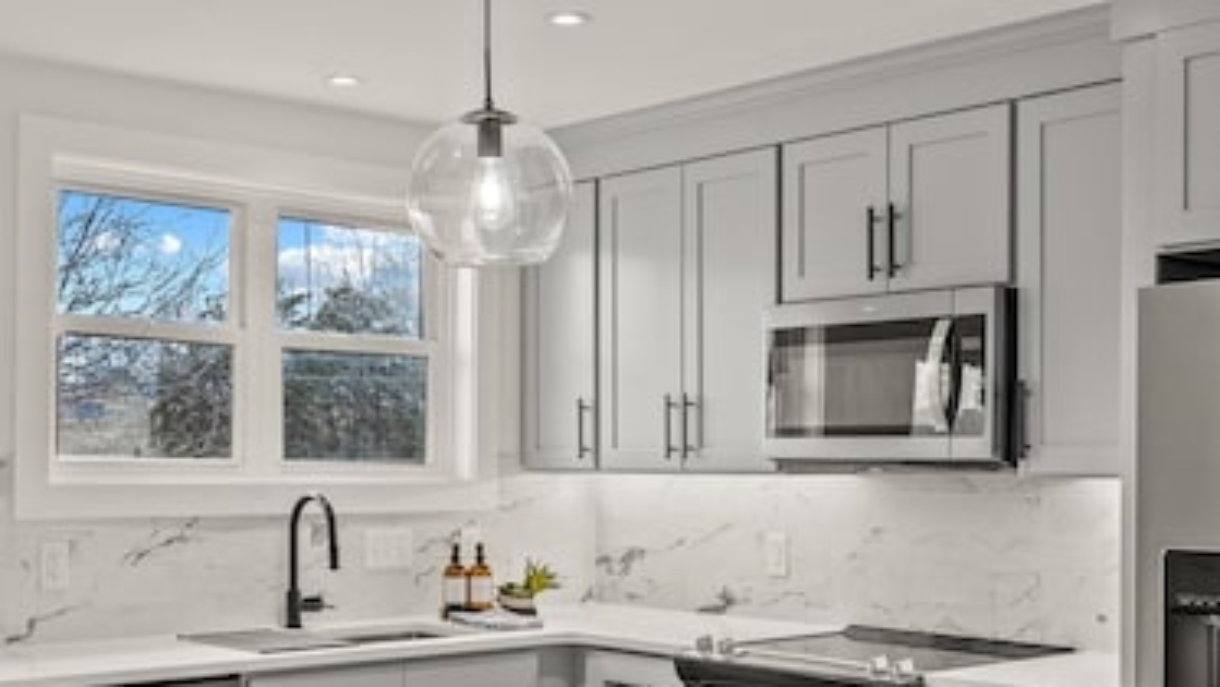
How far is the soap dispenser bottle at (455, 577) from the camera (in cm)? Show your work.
Endpoints: (455, 538), (457, 611)
Actual span ≈ 22.5 cm
Span in pixels = √((457 - 455)² + (611 - 538)²) = 73 px
Focal length ≈ 1640 px
Depth = focal length · actual span / span in pixels = 1640 · 22.5 / 73 = 505.5 cm
